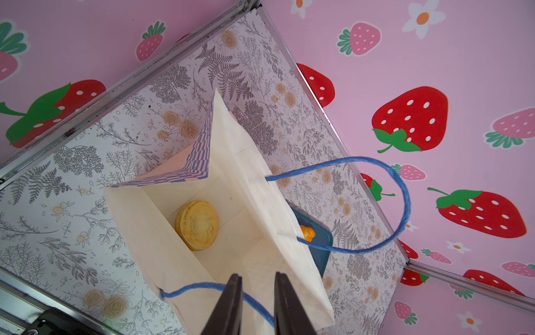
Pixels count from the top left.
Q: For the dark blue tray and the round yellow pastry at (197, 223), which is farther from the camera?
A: The dark blue tray
